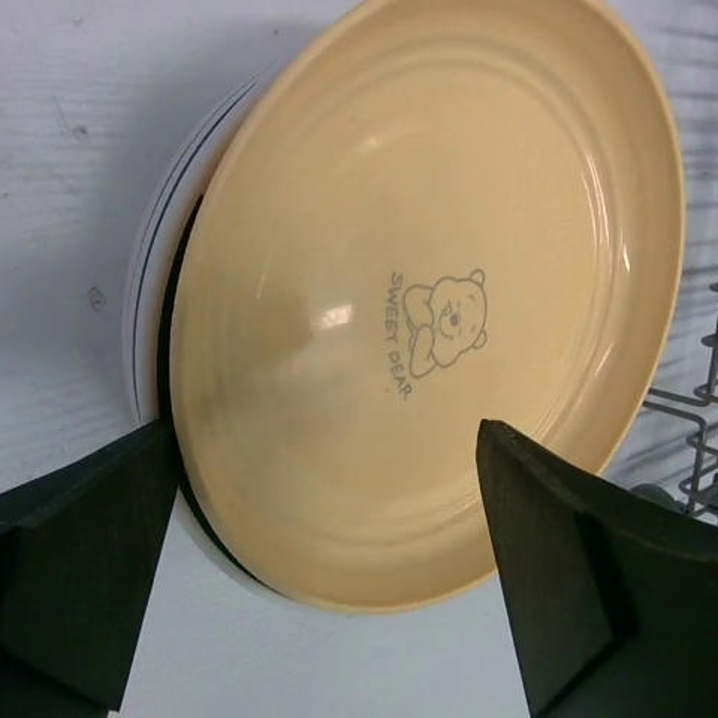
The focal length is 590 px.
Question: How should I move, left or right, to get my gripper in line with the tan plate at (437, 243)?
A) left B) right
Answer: B

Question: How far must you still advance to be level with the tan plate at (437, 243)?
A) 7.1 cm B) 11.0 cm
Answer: A

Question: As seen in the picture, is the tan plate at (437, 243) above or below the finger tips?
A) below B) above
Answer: B

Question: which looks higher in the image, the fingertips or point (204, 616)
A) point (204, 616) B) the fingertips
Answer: B

